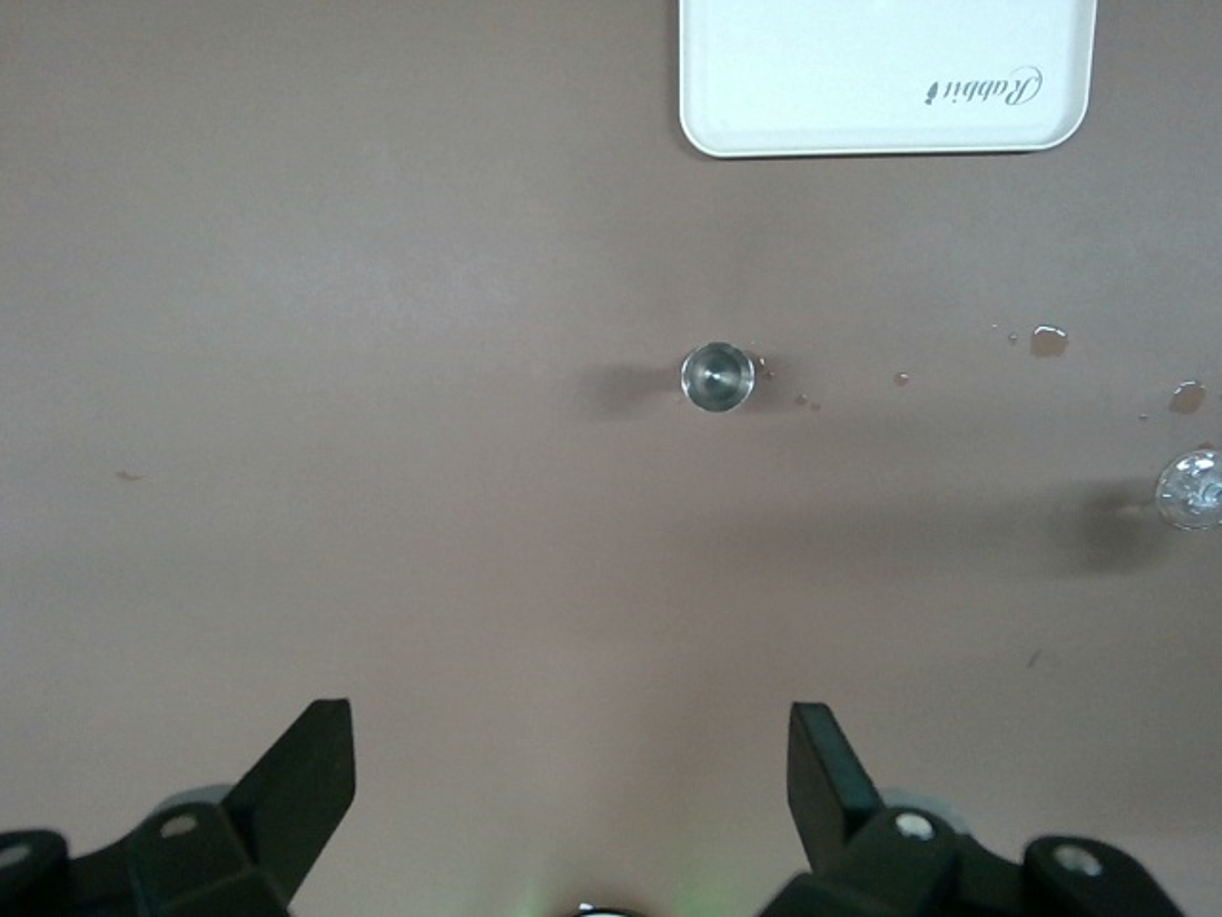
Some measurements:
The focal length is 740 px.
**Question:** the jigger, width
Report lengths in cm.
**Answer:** 6.1 cm

